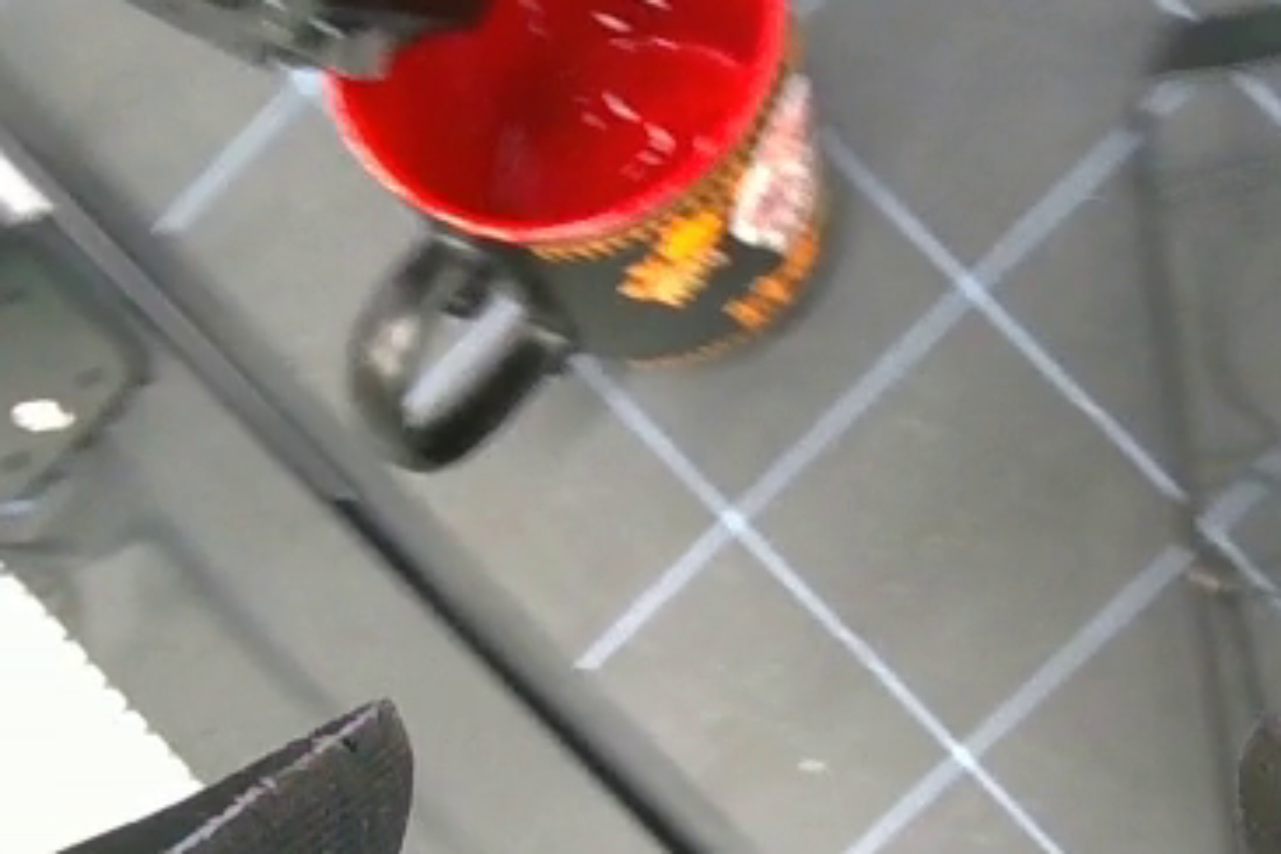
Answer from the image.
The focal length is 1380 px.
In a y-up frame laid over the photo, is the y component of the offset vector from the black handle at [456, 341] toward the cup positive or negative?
Positive.
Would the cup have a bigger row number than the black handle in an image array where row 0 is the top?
No.
